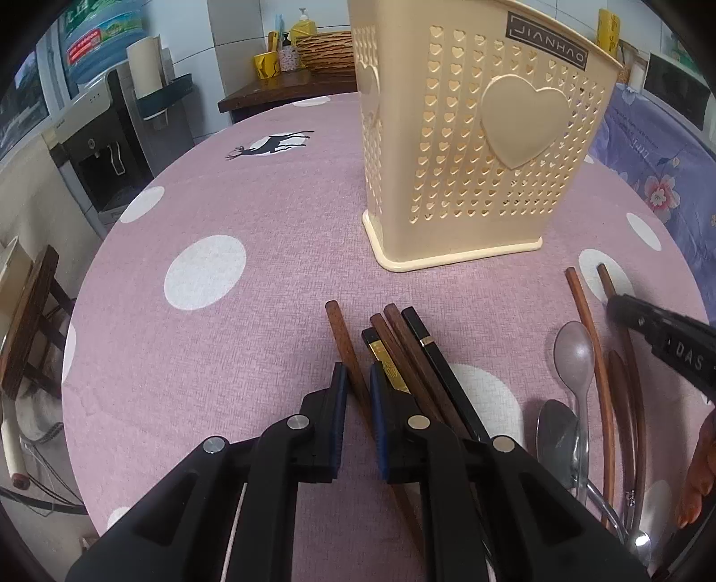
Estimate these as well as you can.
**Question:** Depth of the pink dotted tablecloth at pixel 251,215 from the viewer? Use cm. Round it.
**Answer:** 20 cm.

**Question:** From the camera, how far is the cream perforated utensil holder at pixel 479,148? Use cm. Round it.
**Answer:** 10 cm.

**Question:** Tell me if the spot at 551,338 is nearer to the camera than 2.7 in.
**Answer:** No.

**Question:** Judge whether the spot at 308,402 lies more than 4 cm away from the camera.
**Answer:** Yes.

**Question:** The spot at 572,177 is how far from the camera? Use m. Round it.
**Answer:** 0.12 m.

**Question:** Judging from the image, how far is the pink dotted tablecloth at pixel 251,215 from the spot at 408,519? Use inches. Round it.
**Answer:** 9 in.

